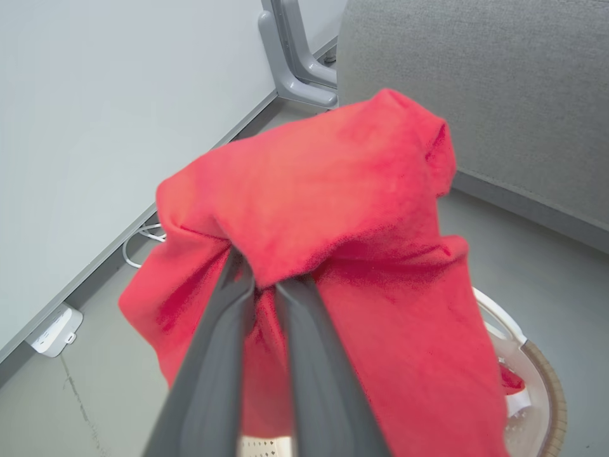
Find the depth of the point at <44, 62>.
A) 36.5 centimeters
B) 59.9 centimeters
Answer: A) 36.5 centimeters
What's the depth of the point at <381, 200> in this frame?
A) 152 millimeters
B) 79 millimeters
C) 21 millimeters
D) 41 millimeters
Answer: B) 79 millimeters
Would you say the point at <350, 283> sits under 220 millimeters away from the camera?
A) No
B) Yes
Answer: B) Yes
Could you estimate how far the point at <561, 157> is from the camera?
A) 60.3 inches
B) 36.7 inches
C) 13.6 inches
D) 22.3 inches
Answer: C) 13.6 inches
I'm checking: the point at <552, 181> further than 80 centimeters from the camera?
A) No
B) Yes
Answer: A) No
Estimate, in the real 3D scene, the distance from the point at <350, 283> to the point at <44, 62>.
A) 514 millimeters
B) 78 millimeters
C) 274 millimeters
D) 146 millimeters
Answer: A) 514 millimeters
